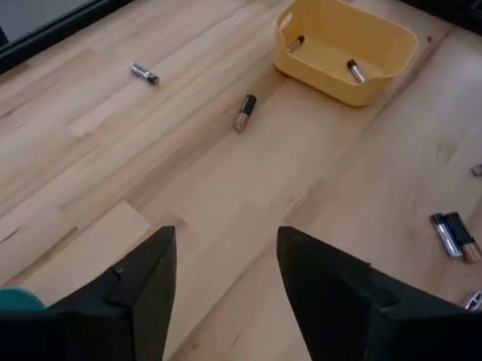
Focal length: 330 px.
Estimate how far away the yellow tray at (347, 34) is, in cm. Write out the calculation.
Physical span: about 16.2 cm
Opposite edges: (278, 18), (396, 75)
Apparent span = sqrt((396 - 278)^2 + (75 - 18)^2) = 131 px
Distance from the camera = focal length * physical span / apparent span = 330 * 16.2 / 131 = 40.8 cm
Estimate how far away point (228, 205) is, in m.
0.328
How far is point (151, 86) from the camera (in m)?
0.408
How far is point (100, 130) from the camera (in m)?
0.372
